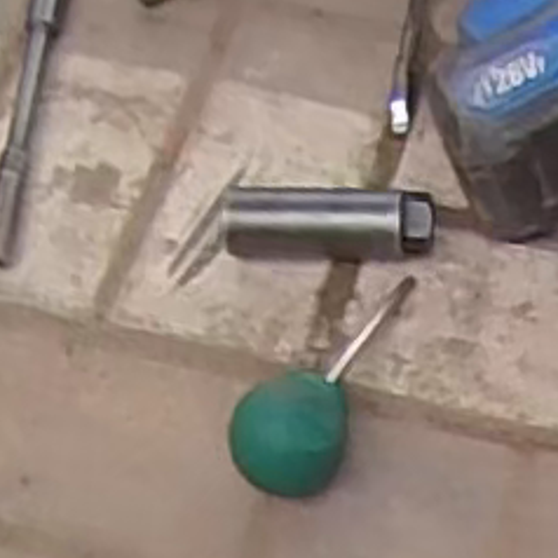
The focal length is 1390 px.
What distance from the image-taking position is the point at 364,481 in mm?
566

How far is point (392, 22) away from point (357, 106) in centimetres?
4.9

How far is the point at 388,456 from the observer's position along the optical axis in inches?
22.44

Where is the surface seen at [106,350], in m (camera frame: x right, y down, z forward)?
(-0.074, 0.031, 0.613)

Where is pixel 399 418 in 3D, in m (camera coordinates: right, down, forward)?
(0.050, 0.058, 0.579)

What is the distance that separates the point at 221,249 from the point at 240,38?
0.406 ft

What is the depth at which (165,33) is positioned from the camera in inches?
27.44

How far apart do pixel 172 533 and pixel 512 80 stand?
228 millimetres

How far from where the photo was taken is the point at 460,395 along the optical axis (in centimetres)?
58.1

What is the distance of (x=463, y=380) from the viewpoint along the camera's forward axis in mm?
584

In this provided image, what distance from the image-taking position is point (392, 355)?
1.948 ft

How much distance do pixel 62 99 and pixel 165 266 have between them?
107 mm

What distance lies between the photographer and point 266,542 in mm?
563

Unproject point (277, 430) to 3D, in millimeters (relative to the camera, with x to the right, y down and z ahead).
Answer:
(-1, 59, 541)

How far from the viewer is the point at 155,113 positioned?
0.676 meters

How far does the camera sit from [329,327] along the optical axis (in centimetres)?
60.6
